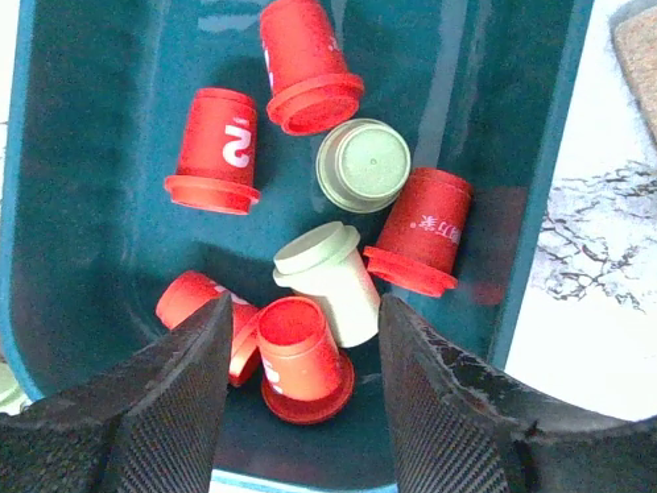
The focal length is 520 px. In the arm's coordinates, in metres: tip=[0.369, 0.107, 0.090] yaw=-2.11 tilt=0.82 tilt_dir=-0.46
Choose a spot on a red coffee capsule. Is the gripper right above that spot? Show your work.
Red coffee capsule: pixel (317, 94)
Spot straight below the gripper: (308, 291)
Offset right in the picture ≈ 0.005 m
Offset up in the picture ≈ 0.069 m
Picture right, in the arm's axes = (cos(yaw), sin(yaw)) = (cos(-2.11), sin(-2.11)) = (-0.513, -0.858)
Picture up, in the arm's axes = (-sin(yaw), cos(yaw)) = (0.858, -0.513)
Move = offset right × picture right + offset up × picture up = 0.005 × (-0.513, -0.858) + 0.069 × (0.858, -0.513) = (0.057, -0.040) m
New position = tip + move = (0.369, 0.107) + (0.057, -0.040) = (0.426, 0.067) m
Length of the move = √(0.057² + (-0.040)²) = 0.070 m
Lined up (within 0.02 m)? 0.070 ≥ 0.02, so no
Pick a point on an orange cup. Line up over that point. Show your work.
Orange cup: pixel (214, 173)
Spot straight below the gripper: (308, 291)
Offset right in the picture ≈ -0.034 m
Offset up in the picture ≈ 0.043 m
Picture right, in the arm's axes = (cos(yaw), sin(yaw)) = (cos(-2.11), sin(-2.11)) = (-0.513, -0.858)
Picture up, in the arm's axes = (-sin(yaw), cos(yaw)) = (0.858, -0.513)
Move = offset right × picture right + offset up × picture up = -0.034 × (-0.513, -0.858) + 0.043 × (0.858, -0.513) = (0.054, 0.007) m
New position = tip + move = (0.369, 0.107) + (0.054, 0.007) = (0.423, 0.114) m
Length of the move = √(0.054² + 0.007²) = 0.054 m
Lined up before moving (within 0.02 m)? 0.054 ≥ 0.02, so no
